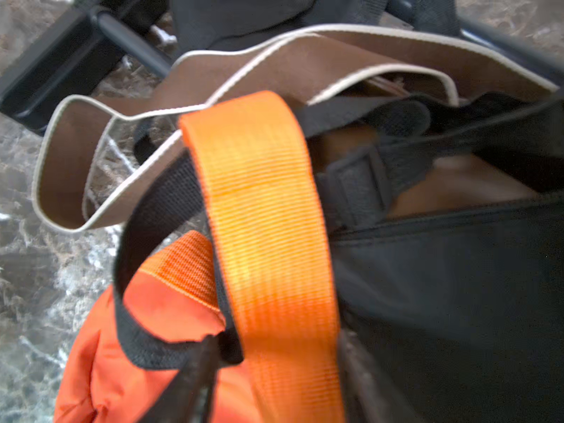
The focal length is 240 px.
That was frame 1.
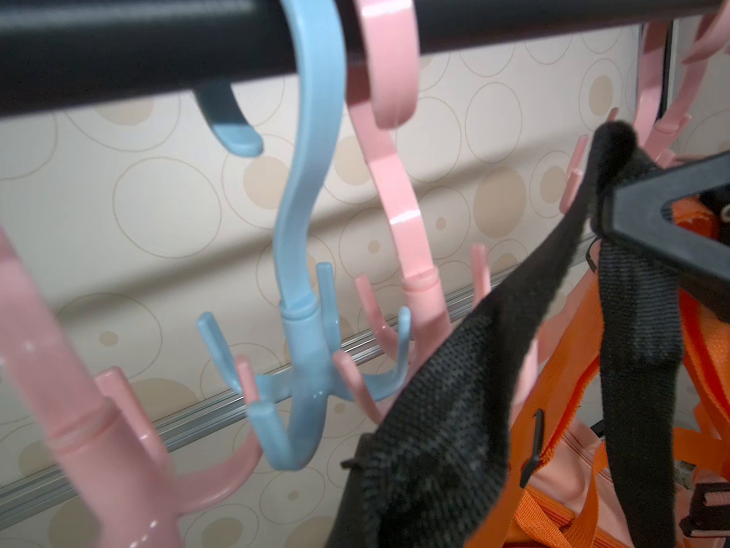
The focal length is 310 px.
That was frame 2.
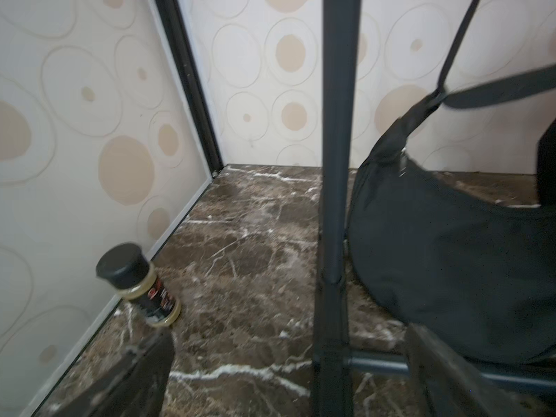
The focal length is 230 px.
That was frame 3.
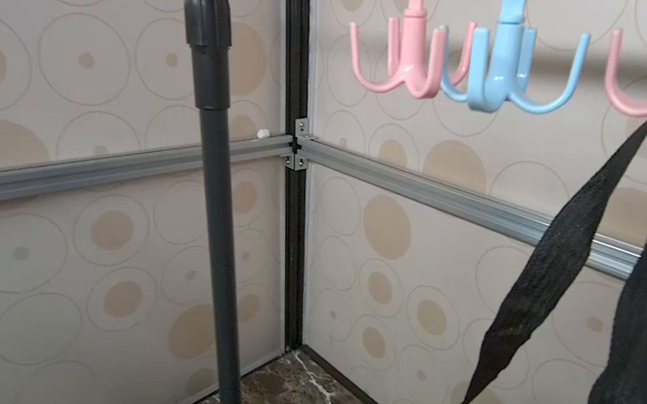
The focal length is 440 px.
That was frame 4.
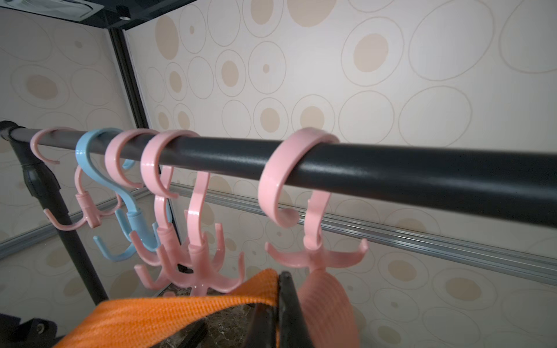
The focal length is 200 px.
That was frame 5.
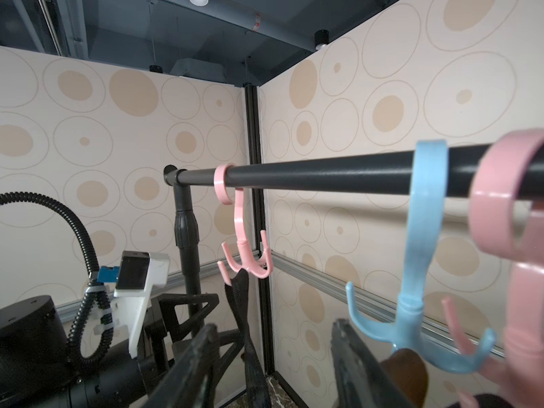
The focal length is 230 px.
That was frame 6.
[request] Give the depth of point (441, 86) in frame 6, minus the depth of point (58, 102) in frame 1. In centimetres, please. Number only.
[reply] 12.5
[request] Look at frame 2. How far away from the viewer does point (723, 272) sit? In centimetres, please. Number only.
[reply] 8.8
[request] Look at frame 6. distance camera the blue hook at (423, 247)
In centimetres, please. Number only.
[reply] 8.6
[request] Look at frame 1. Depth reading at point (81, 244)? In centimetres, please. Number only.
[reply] 20.0
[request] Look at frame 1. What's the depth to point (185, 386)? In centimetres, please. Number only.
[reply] 6.3
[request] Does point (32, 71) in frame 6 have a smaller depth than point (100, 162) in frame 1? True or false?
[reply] false
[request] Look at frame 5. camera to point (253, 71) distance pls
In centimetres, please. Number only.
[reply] 47.4
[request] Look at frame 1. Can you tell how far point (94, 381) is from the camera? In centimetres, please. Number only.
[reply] 13.9
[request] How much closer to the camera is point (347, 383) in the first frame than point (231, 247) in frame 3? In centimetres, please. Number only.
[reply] 29.9
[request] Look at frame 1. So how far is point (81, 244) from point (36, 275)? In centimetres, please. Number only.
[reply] 4.5
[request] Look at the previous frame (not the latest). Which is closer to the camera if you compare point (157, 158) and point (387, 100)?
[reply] point (157, 158)
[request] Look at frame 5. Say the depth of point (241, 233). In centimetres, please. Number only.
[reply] 70.7
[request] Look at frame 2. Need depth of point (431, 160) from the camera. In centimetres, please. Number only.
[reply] 43.2
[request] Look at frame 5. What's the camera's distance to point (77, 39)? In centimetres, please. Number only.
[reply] 57.5
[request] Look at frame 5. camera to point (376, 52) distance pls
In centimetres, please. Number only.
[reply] 35.0
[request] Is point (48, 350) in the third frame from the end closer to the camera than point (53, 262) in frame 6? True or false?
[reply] false
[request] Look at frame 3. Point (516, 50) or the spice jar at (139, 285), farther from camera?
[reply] point (516, 50)
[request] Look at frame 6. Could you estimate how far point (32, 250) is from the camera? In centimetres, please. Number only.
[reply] 48.7
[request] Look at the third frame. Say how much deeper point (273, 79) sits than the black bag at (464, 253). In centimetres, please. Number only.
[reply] 22.5
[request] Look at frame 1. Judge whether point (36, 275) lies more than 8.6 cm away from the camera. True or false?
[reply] true
